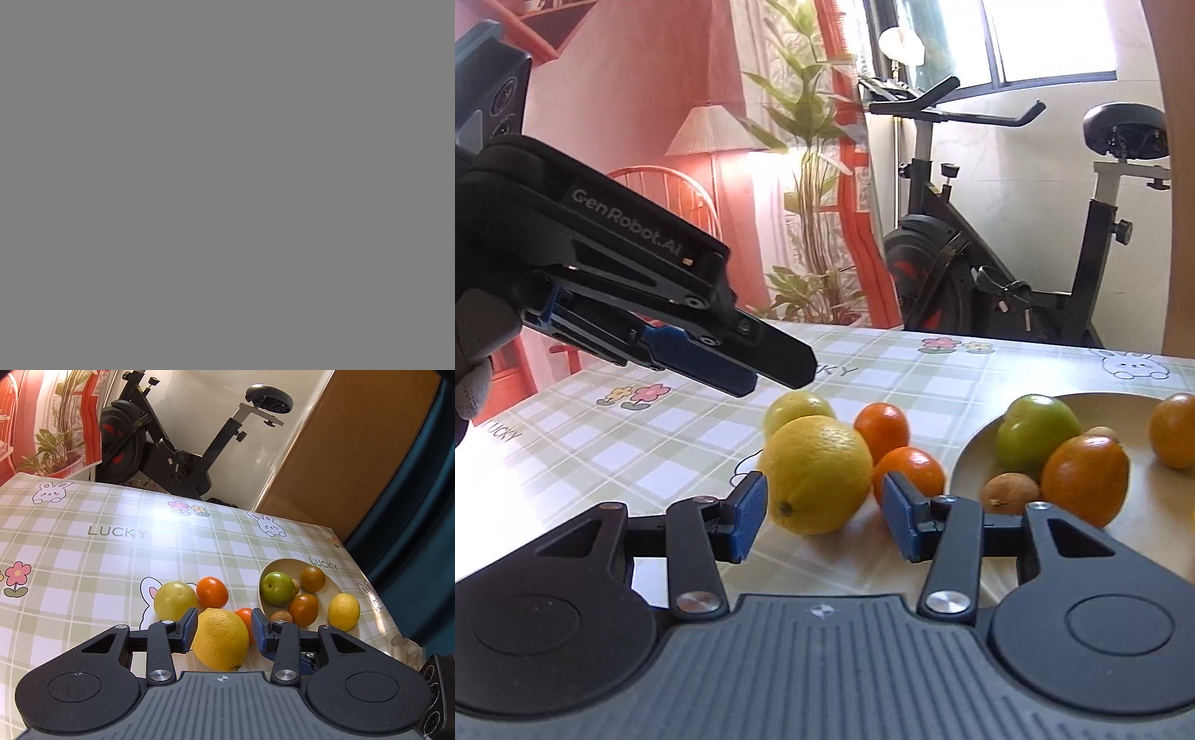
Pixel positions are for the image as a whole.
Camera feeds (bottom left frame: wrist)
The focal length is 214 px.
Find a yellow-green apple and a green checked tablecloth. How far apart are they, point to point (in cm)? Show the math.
Yellow-green apple: at (175, 600), depth ~ 20.0 cm
Green checked tablecloth: at (85, 552), depth ~ 23.8 cm
Difference in the image plane ~ 14.4 cm
Depth difference = 23.8 - 20.0 = 3.8 cm
Distance = sqrt(difference in the image plane**2 + depth difference**2) = sqrt(14.4**2 + 3.8**2) = 14.9 cm
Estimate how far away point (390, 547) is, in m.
0.509
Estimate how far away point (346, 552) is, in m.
0.548
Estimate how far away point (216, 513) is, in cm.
42.0
